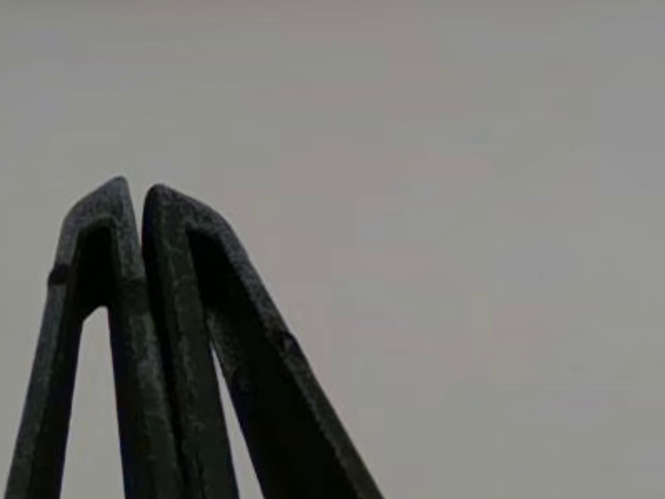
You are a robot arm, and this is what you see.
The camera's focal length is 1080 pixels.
The counter located at [415, 77] is at a depth of 0.379 m.
The camera's distance to the spot at pixel [39, 112] comes out to 0.339 m.
The straight-line distance between the spot at pixel [39, 112] and the counter located at [415, 77] is 0.128 m.
